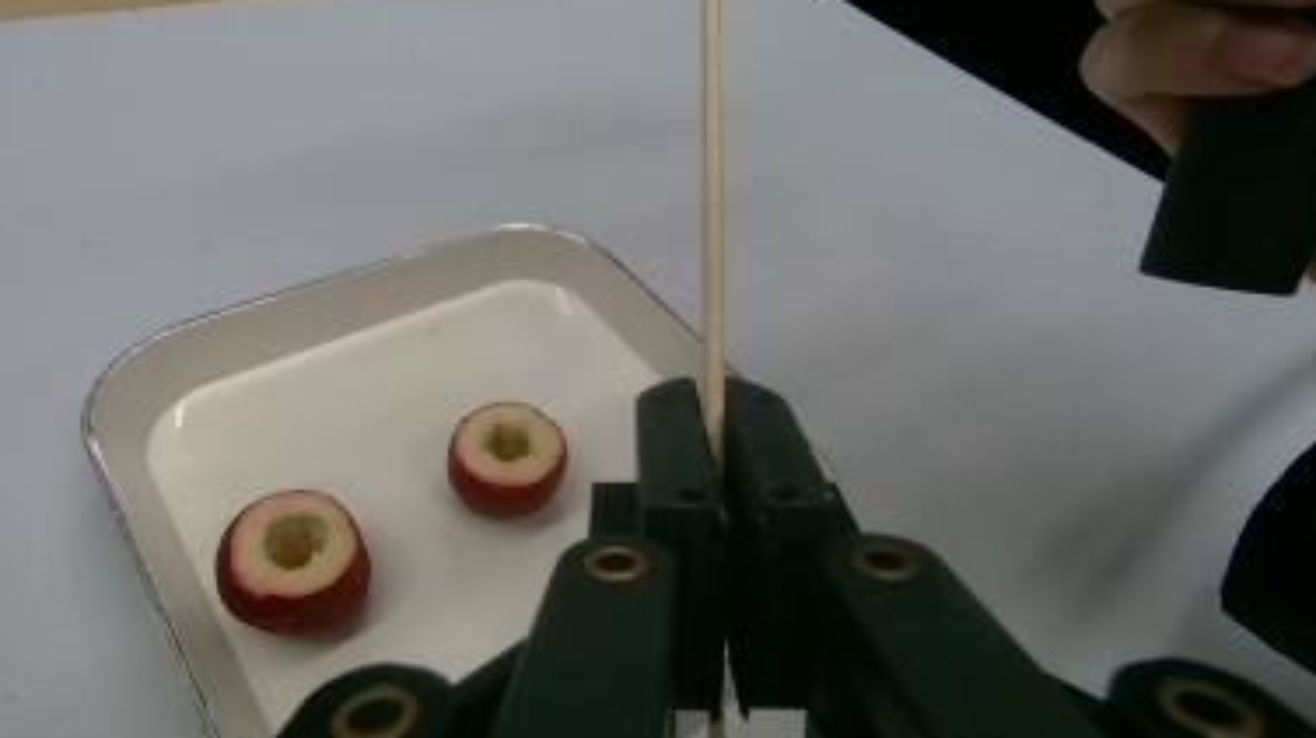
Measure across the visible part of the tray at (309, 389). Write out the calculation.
Physical size ≈ 15.0 cm
Opposite edges: (149, 584), (679, 323)
Size in pixels = sqrt((679 - 149)^2 + (584 - 323)^2) = 591 px
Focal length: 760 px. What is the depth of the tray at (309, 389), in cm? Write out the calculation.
Depth = focal length * physical size / size in pixels = 760 * 15.0 / 591 = 19.3 cm
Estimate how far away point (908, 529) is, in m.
0.22
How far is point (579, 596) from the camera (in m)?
0.07
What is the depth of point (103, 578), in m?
0.17
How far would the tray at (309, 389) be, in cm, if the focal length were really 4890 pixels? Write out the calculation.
Depth = focal length * physical size / size in pixels = 4890 * 15.0 / 591 = 124.1 cm
